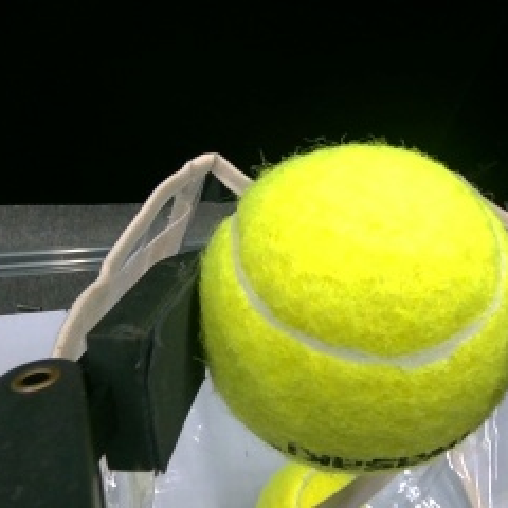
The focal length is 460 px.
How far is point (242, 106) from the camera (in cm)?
114.0
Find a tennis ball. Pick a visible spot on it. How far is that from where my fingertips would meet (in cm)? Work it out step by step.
Where the fingertips would meet: at (354, 288), depth ≈ 11.2 cm
Tennis ball: at (360, 286), depth ≈ 5.6 cm
Forward = object depth − fingertip depth = 5.6 − 11.2 = -5.6 cm
Right of the fingertips ≈ -0.4 cm
Down from the fingertips ≈ -0.4 cm
Straight-line distance = √(forward² + right² + down²) = √((-5.6)² + (-0.4)² + (-0.4)²) = 5.6 cm
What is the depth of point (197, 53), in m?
1.021
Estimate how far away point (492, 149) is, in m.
1.376
